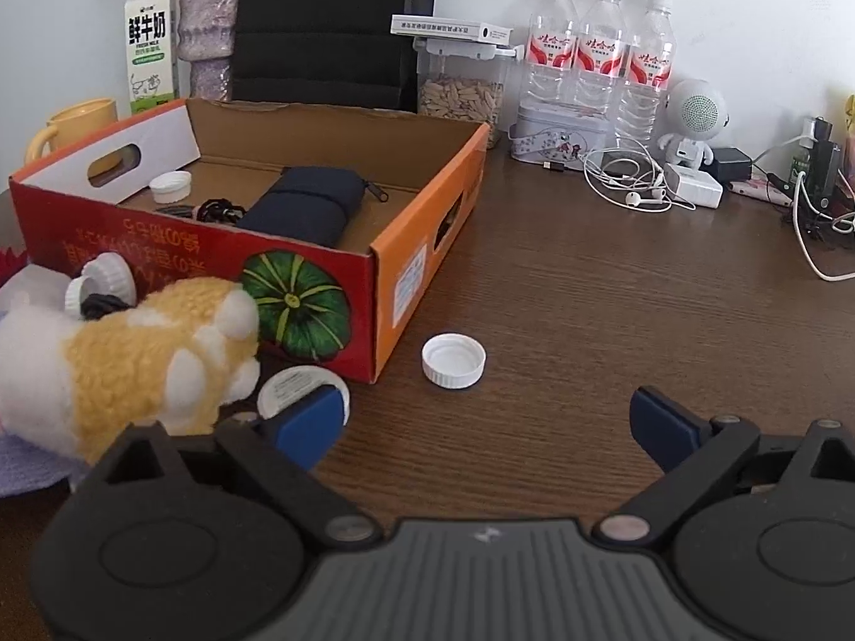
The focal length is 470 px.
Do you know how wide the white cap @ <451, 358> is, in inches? ~1.2in
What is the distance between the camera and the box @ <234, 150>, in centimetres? ~40.9cm
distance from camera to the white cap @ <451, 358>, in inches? ~8.8in
